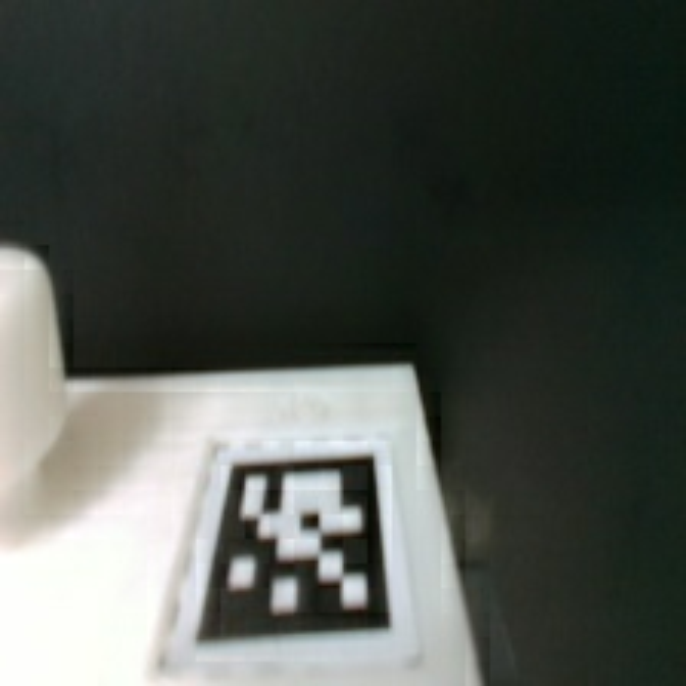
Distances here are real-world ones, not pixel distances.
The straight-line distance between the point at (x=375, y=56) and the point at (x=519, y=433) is 2.0 inches.
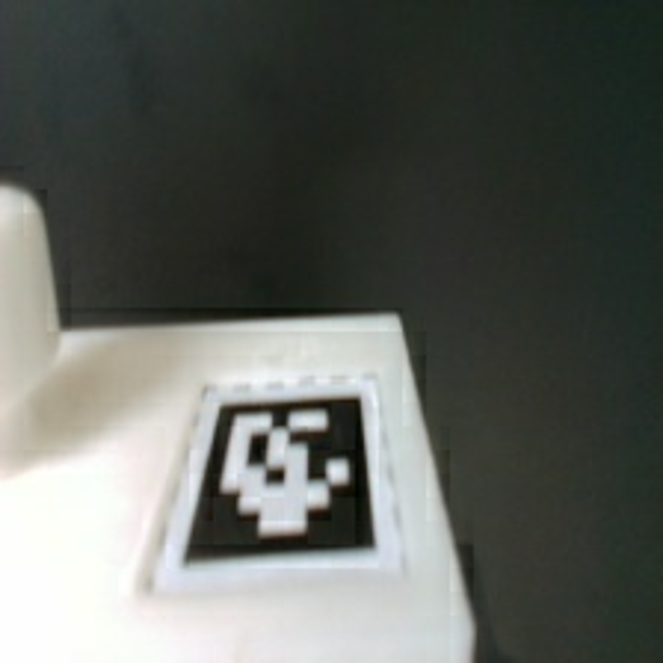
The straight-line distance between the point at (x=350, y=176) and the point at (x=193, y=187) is 1.7 inches.
